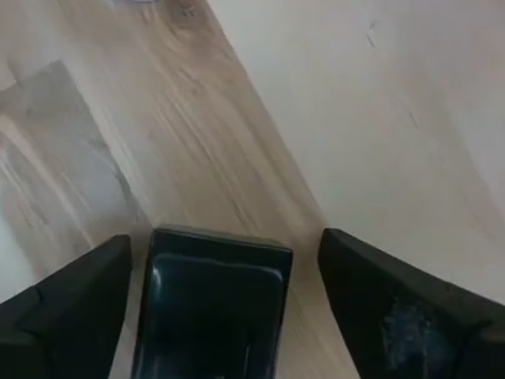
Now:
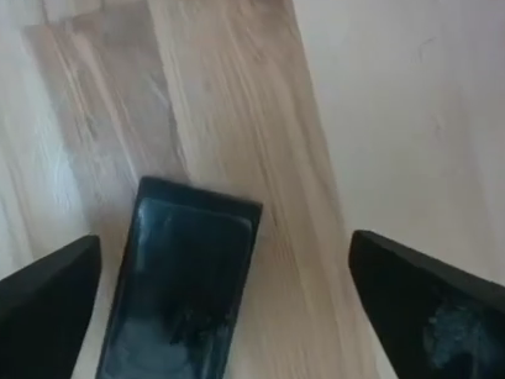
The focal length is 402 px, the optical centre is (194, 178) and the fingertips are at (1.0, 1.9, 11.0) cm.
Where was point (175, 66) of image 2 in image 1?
[111, 123]
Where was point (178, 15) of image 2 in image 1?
[100, 68]
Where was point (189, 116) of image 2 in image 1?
[139, 172]
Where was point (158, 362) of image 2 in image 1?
out of view
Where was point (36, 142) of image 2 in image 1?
out of view
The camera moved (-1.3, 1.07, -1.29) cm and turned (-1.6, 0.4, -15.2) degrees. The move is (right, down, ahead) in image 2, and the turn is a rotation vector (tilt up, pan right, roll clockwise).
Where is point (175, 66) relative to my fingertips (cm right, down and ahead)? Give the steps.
In image 1: (111, 123)
Lens distortion: small
With the camera's turn undone = (111, 123) rotated by (1.6, -0.4, 15.2) degrees = (127, 91)
Parallax in x = 127 − 175 = -48 px
Pixels from centre = 127 − 194 = -67 px
Depth = (focal length × move right − pixels from centre × move ahead) / parallax = (402 × (-1.3) − (-67) × (-1.29)) / (-48) = (-522.6 − 86.43) / (-48) = -609.03 / (-48) = 12.7 cm
Right of the camera = (x − centre x) × depth / focal length = (175 − 194) × 12.7 / 402 = -0.6 cm
Down from the camera = (y − centre y) × depth / focal length = (66 − 178) × 12.7 / 402 = -3.5 cm
From the fingertips = (right, down, depth) − fingertips = (-0.6, -3.5, 12.7) − (1.0, 1.9, 11.0) = (-1.6, -5.4, 1.7) cm
Is that point where the fingertips would close? no
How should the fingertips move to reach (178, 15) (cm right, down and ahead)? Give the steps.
In image 1: (100, 68)
Lens distortion: small
With the camera's turn undone = (100, 68) rotated by (1.6, -0.4, 15.2) degrees = (130, 34)
Parallax in x = 130 − 178 = -48 px
Pixels from centre = 130 − 194 = -64 px
Depth = (focal length × move right − pixels from centre × move ahead) / parallax = (402 × (-1.3) − (-64) × (-1.29)) / (-48) = (-522.6 − 82.56) / (-48) = -605.16 / (-48) = 12.6 cm
Right of the camera = (x − centre x) × depth / focal length = (178 − 194) × 12.6 / 402 = -0.5 cm
Down from the camera = (y − centre y) × depth / focal length = (15 − 178) × 12.6 / 402 = -5.1 cm
From the fingertips = (right, down, depth) − fingertips = (-0.5, -5.1, 12.6) − (1.0, 1.9, 11.0) = (-1.5, -7.0, 1.6) cm
Is that point where the fingertips would close? no
